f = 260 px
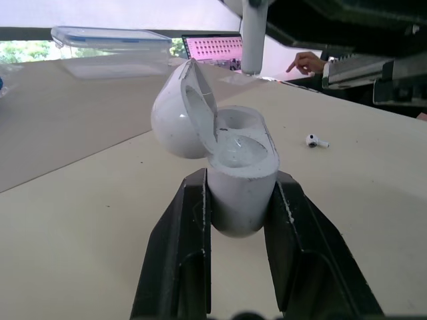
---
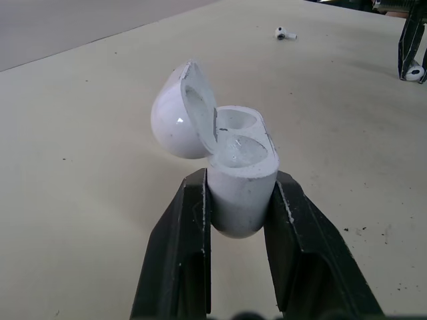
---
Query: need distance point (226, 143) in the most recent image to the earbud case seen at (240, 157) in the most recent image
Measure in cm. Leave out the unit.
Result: 0.6
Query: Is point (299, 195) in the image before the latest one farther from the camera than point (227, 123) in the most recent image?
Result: no
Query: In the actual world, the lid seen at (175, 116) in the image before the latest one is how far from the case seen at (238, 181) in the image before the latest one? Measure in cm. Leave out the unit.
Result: 2.2
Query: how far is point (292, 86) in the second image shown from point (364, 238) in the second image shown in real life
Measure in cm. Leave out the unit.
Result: 15.6
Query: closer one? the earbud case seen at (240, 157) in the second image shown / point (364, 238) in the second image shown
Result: earbud case seen at (240, 157) in the second image shown
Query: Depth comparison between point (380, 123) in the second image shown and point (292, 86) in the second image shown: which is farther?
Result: point (292, 86) in the second image shown
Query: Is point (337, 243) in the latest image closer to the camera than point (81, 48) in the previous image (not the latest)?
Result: yes
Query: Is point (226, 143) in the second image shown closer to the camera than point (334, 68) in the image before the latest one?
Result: yes
